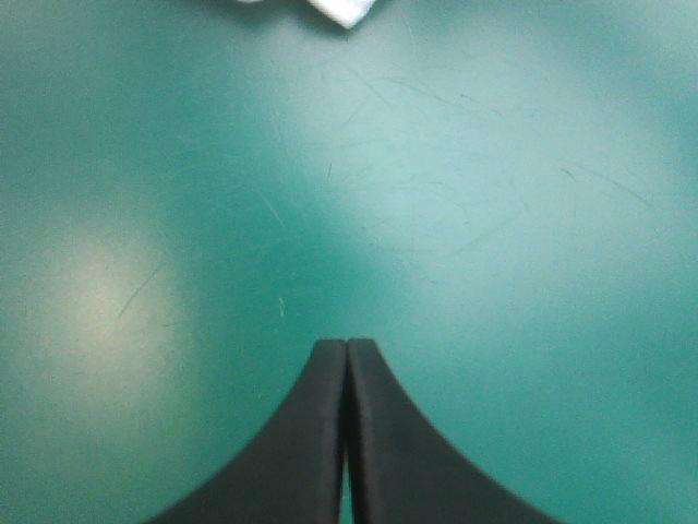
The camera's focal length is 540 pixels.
| the surface at (31, 206)–the surface at (313, 271) distance | 13.5 centimeters |
| the surface at (313, 271) camera distance | 26.1 centimeters |
| the surface at (639, 241) depth estimate | 26.6 centimeters |
| depth of the surface at (347, 239) | 26.0 centimeters |
| direct distance the surface at (639, 241)–the surface at (441, 248) | 9.7 centimeters |
| sensor-to-surface at (113, 396) distance | 26.0 centimeters |
